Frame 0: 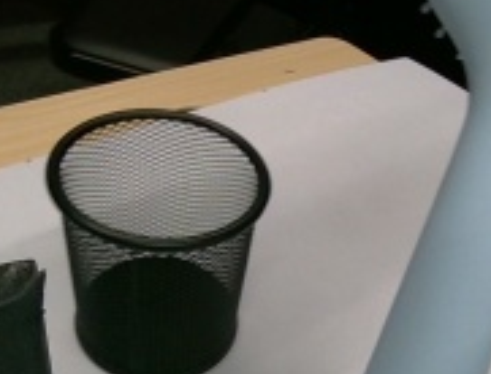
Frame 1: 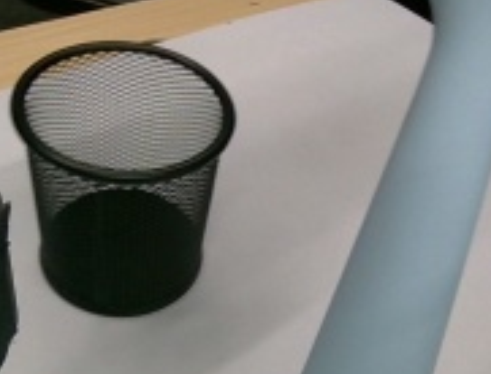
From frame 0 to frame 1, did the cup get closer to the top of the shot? yes
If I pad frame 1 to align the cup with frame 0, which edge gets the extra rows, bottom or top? top
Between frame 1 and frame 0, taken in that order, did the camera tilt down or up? up
